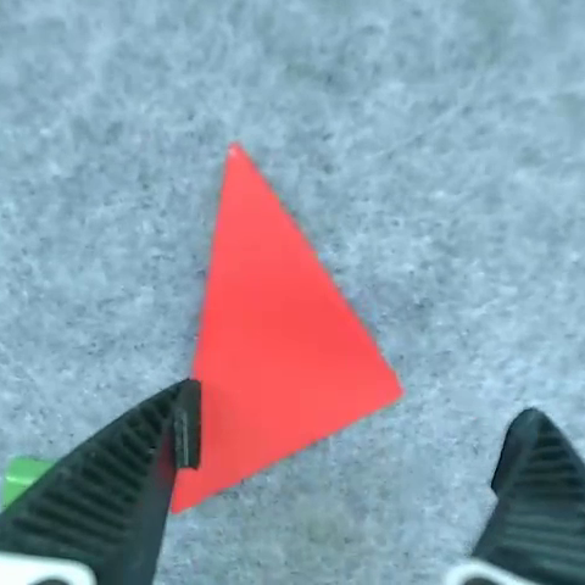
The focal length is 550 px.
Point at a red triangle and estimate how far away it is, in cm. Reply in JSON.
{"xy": [289, 368], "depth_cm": 12.9}
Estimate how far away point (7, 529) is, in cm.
8.1
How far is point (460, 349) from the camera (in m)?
0.129
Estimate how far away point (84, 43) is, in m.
0.105
